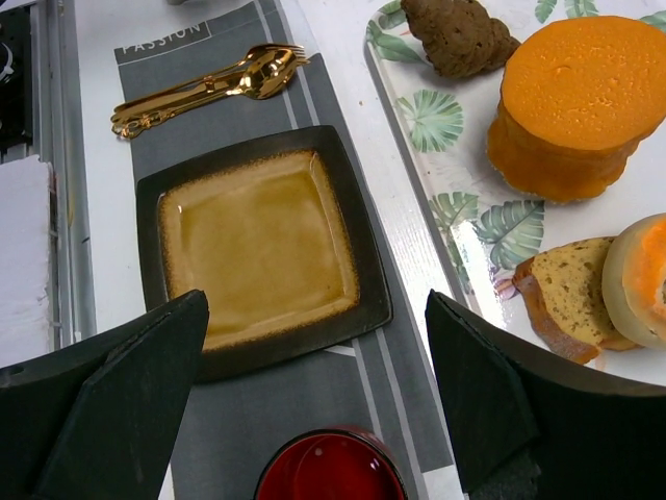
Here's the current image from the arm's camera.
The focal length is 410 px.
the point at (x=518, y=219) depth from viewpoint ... 34.4 centimetres
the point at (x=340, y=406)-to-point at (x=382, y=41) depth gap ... 10.6 centimetres
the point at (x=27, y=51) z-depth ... 48.4 centimetres
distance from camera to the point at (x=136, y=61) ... 44.9 centimetres
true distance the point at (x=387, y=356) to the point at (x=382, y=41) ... 32.0 centimetres
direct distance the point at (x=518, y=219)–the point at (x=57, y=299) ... 42.5 centimetres
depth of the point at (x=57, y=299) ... 38.0 centimetres
